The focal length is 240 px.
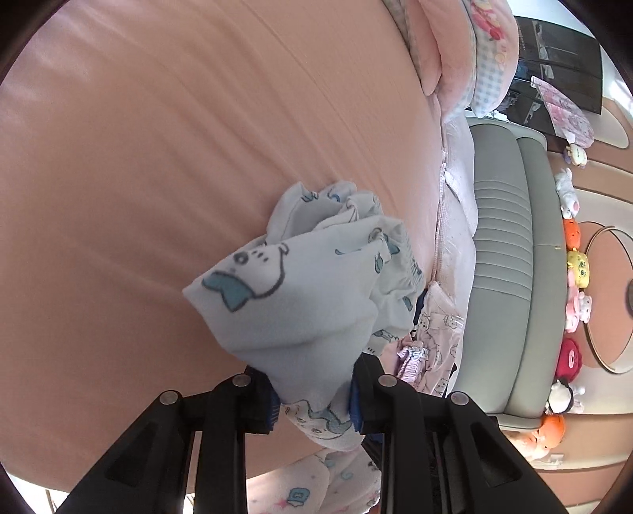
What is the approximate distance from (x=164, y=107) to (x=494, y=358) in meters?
1.01

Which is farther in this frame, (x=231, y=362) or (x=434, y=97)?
(x=434, y=97)

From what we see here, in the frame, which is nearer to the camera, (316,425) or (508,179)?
(316,425)

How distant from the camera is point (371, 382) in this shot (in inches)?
3.07

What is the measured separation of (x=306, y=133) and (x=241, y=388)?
0.14m

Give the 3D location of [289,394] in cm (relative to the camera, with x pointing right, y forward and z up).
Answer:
(-0.9, 8.0, -4.5)

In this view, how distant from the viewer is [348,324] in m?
0.08

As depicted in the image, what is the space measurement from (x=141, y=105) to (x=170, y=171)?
3.4 cm

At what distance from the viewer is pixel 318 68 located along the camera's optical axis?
0.445 feet

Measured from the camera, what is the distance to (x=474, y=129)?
1019mm

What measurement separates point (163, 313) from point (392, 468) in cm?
9.9

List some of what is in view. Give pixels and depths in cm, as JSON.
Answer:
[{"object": "grey padded headboard", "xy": [502, 237], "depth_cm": 79.1}, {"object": "shorts", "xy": [300, 284], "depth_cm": 7.1}, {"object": "pink sheet", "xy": [178, 158], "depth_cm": 8.1}]

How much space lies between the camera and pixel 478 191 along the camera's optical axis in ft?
3.00

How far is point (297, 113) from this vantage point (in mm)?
128

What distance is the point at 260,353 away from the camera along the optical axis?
0.07 m

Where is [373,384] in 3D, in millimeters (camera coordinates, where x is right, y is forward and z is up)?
(21, 76, -40)

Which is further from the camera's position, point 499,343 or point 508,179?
point 508,179

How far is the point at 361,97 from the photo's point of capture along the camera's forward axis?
0.604 ft
